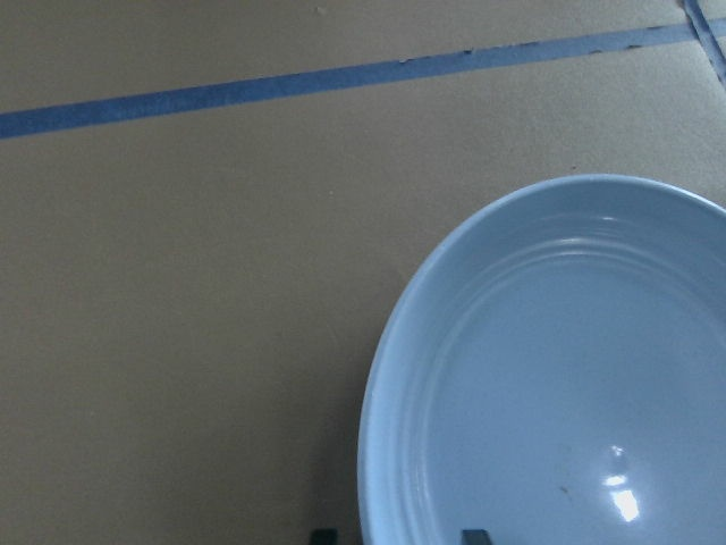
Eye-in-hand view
**Question:** depth from camera for the spot at pixel column 526, row 265
**Answer:** 191 mm

**Question:** Depth ordering question: the spot at pixel column 683, row 357 in front of the spot at pixel column 235, row 400 relative to the camera?
**Answer:** No

**Question:** How far from the camera would you say the spot at pixel column 640, row 527 is?
**Answer:** 179 mm

